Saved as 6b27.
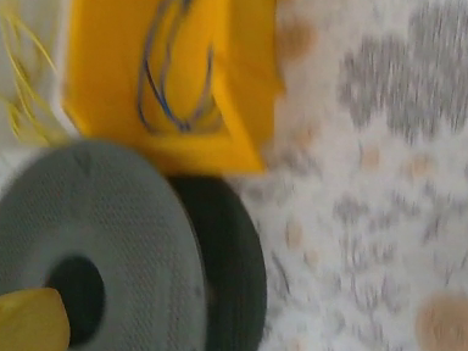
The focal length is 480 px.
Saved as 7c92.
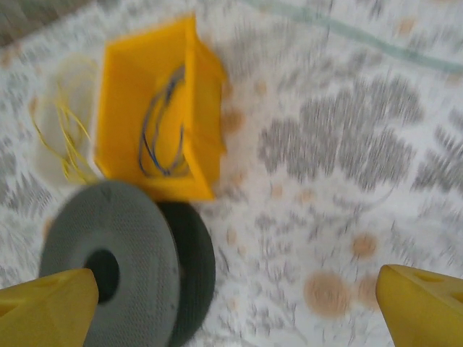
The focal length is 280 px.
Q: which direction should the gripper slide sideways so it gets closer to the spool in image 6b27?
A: Left
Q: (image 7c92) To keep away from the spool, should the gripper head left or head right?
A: Right
